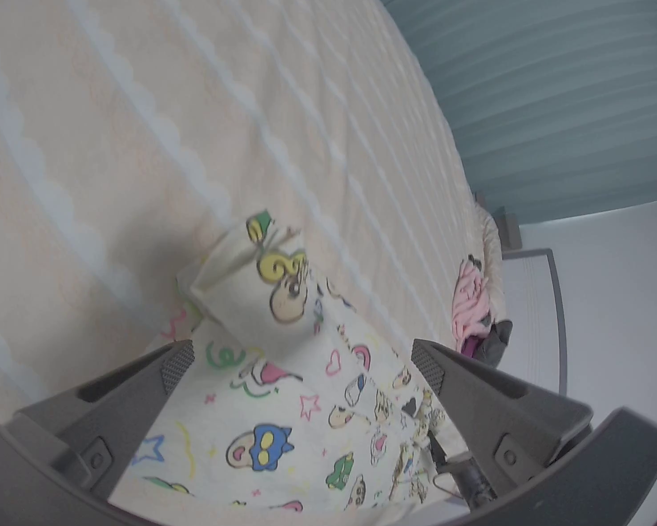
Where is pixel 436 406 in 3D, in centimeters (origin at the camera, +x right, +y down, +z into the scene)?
(21.7, 28.9, 40.9)

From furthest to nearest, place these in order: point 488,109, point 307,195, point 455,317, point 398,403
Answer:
point 488,109 → point 455,317 → point 398,403 → point 307,195

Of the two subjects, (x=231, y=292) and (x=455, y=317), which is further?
(x=455, y=317)

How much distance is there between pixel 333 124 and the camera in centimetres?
24.0

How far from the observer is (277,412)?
0.493 ft

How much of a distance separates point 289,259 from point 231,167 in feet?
0.279

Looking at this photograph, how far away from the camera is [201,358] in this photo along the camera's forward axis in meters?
0.112

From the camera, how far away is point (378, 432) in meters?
0.255

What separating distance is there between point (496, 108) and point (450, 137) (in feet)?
1.584

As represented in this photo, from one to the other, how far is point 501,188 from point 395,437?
5.848 feet

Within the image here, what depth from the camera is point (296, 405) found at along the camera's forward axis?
0.164m

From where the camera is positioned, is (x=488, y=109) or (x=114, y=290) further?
(x=488, y=109)

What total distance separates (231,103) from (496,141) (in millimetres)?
1587

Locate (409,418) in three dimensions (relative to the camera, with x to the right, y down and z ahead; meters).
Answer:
(0.122, 0.230, 0.304)

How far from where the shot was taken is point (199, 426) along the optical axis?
0.106m

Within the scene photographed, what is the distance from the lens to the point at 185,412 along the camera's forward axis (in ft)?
0.334

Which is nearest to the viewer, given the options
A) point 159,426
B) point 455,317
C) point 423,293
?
point 159,426

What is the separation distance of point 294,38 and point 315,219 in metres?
0.231

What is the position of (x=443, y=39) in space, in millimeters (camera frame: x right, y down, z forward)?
(641, -1108, 797)

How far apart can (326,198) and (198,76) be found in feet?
0.510

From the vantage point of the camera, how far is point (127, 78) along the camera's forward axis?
0.274ft

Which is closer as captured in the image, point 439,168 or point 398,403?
point 398,403

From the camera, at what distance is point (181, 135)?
0.116 m
